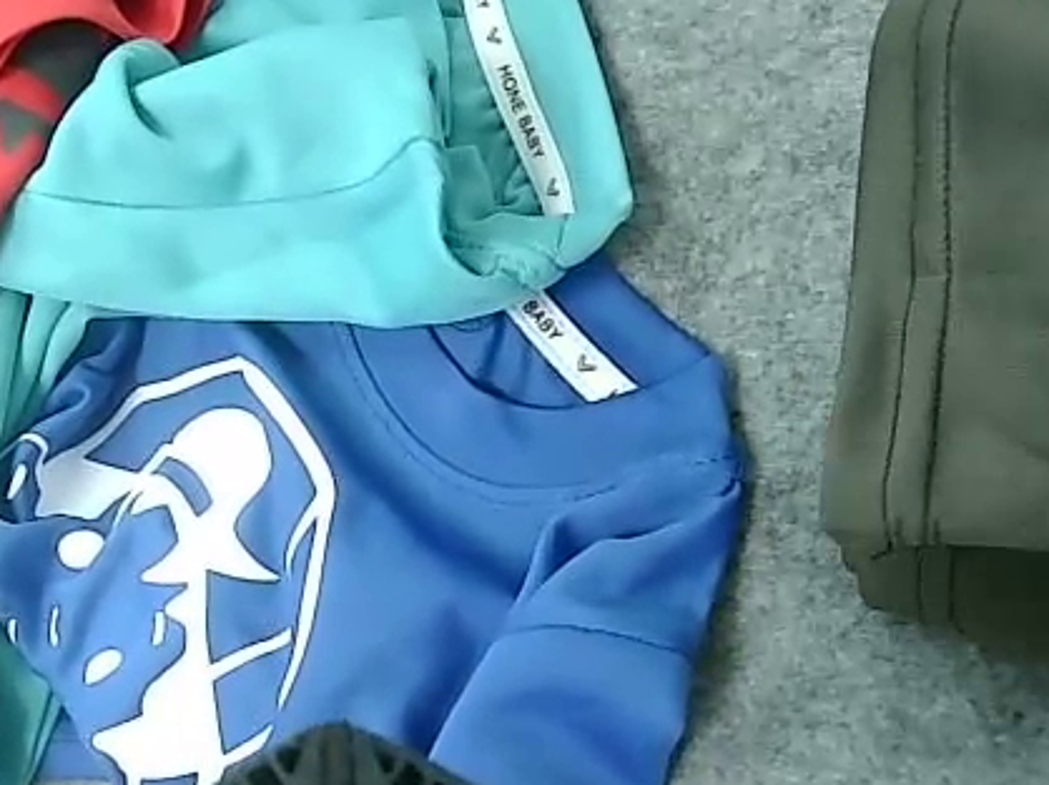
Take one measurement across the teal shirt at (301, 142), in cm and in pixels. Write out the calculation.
True span ≈ 13.9 cm
Edges: (53, 142), (618, 142)
Apparent span = 618 - 53 = 565 px
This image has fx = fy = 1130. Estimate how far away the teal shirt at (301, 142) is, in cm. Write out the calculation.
Depth = focal length × true span / apparent span = 1130 × 13.9 / 565 = 27.8 cm
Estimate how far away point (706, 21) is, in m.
0.281
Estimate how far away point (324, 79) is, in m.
0.256
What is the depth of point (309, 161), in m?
0.270
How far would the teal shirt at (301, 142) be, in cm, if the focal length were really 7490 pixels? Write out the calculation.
Depth = focal length × true span / apparent span = 7490 × 13.9 / 565 = 184.3 cm
